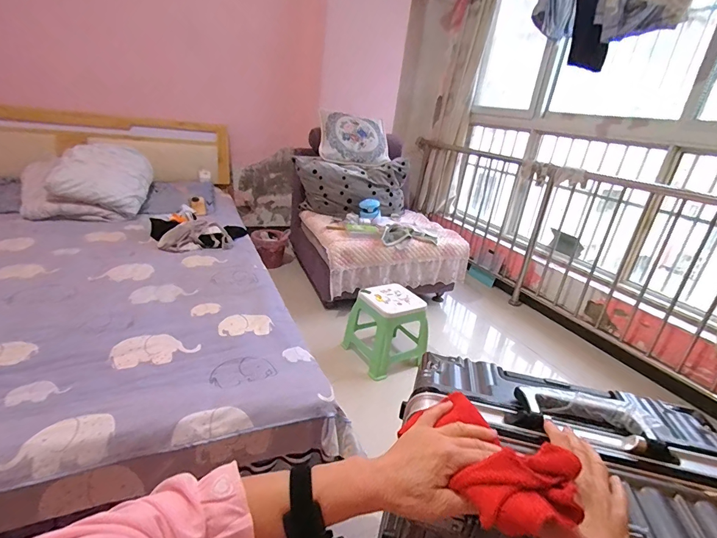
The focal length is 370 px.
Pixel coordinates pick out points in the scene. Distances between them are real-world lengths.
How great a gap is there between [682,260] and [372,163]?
5.782 ft

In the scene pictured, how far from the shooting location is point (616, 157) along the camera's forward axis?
2.204 metres

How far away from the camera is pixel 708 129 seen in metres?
1.782

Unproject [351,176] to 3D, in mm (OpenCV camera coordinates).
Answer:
(-44, -576, 2334)

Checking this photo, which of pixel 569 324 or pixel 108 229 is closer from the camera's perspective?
pixel 108 229

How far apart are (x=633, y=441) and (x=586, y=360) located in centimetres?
198.0

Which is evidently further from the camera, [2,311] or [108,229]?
[108,229]

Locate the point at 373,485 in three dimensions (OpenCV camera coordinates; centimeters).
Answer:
(1.5, 21.2, 36.6)

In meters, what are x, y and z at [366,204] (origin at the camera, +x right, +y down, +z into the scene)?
(0.046, -0.393, 2.265)

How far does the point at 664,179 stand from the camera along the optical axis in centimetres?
193.8

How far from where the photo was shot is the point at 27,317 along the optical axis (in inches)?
42.29

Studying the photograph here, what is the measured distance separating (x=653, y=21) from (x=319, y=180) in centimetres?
175.7

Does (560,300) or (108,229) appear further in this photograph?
(560,300)

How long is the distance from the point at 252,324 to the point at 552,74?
94.72 inches

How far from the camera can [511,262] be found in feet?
8.395

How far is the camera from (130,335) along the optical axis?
1048 mm

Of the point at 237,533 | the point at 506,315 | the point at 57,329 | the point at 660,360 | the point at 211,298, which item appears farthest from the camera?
the point at 506,315

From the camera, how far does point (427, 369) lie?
23.75 inches

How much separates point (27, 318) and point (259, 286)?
672mm

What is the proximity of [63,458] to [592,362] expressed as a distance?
2.381m

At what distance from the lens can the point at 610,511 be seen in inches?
14.47

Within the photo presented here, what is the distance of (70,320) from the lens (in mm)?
1078

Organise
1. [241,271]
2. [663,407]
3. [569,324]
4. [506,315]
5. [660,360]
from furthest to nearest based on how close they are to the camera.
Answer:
[506,315] → [569,324] → [660,360] → [241,271] → [663,407]
